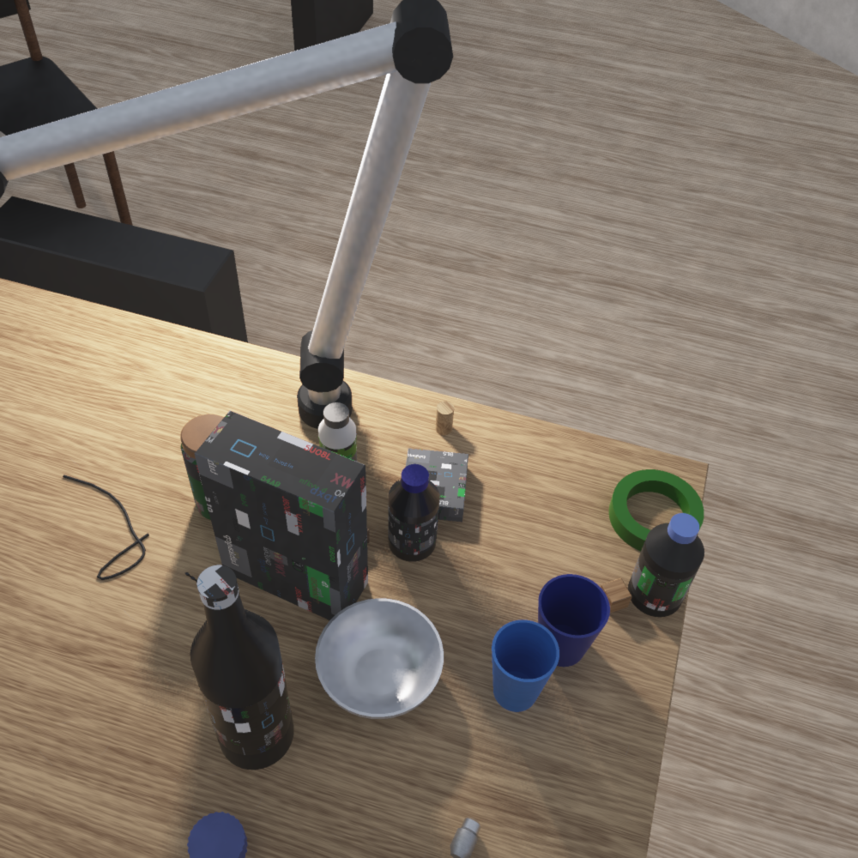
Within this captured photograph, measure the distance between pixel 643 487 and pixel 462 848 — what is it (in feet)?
1.612

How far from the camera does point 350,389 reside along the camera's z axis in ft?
4.015

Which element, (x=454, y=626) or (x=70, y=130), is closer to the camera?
(x=70, y=130)

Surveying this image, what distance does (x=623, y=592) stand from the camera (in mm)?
1054

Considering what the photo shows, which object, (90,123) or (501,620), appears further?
(501,620)

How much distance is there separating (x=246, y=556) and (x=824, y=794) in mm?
1296

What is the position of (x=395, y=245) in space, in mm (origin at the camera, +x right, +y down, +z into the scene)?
(-95, -525, 2701)

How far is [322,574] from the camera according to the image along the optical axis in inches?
38.31

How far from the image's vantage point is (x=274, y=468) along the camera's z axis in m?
0.902

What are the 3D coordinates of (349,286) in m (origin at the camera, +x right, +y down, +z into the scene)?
(-0.088, -0.159, 1.050)

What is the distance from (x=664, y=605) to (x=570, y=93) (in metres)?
2.602

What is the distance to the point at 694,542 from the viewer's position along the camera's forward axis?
3.239ft

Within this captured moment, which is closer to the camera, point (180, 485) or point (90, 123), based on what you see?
point (90, 123)

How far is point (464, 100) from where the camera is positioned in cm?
320.1

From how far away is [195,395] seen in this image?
1.249 metres

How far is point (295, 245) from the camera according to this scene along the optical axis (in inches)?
105.67

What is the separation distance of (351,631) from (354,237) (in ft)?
1.389
